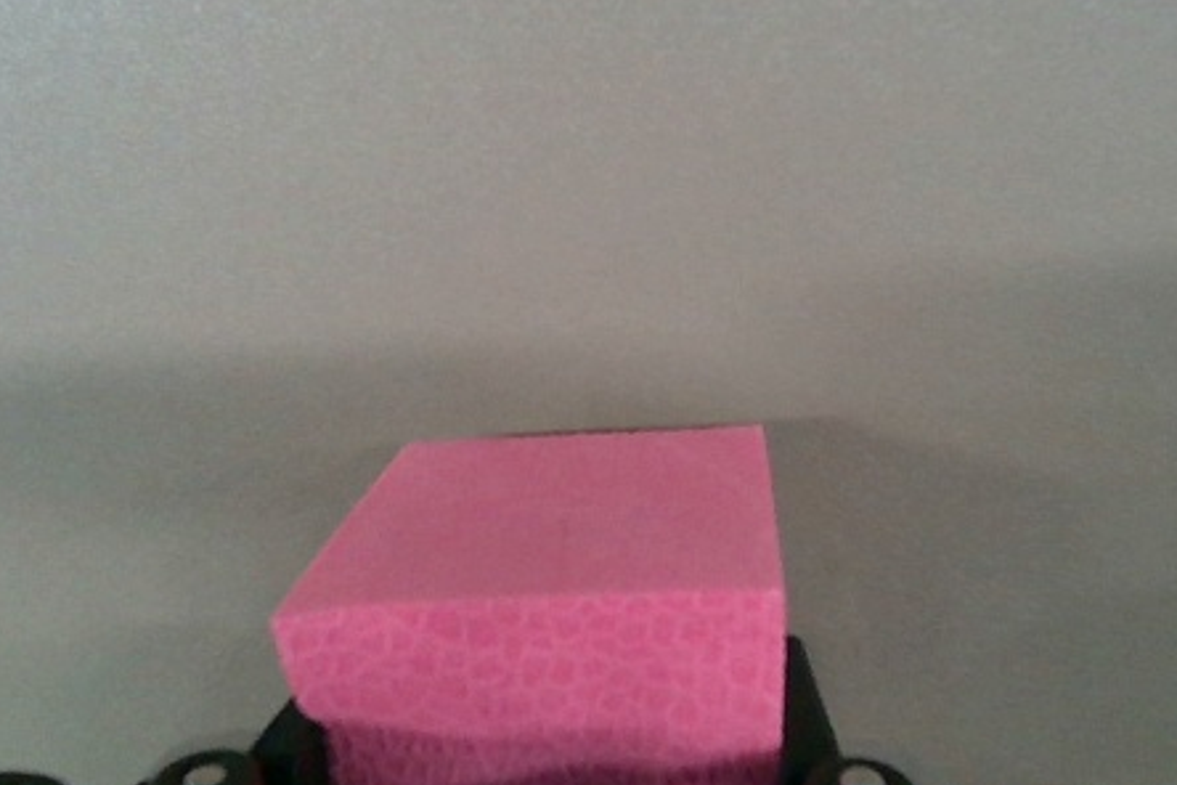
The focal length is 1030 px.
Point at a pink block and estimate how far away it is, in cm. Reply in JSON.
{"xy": [534, 635], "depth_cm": 12.0}
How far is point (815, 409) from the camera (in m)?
0.186
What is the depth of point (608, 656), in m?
0.120
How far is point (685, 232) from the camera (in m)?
0.181
